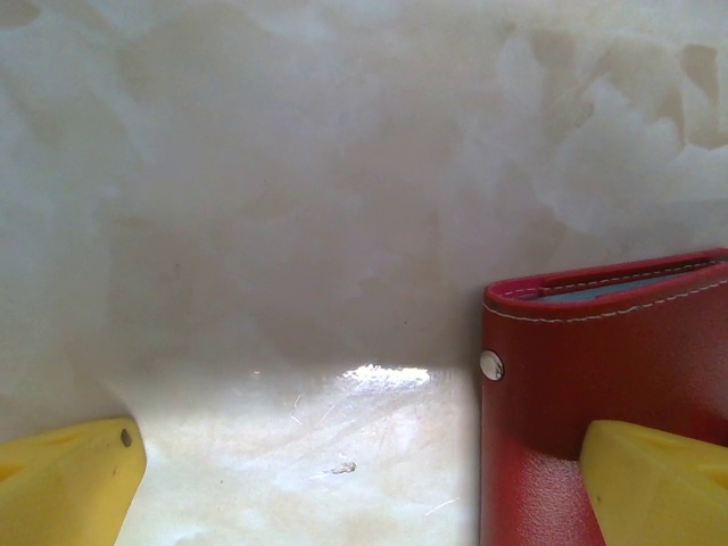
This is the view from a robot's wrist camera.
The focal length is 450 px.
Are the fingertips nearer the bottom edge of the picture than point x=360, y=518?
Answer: no
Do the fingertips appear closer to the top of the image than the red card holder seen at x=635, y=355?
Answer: no
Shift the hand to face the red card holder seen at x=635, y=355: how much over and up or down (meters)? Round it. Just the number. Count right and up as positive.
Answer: (0.06, 0.02)
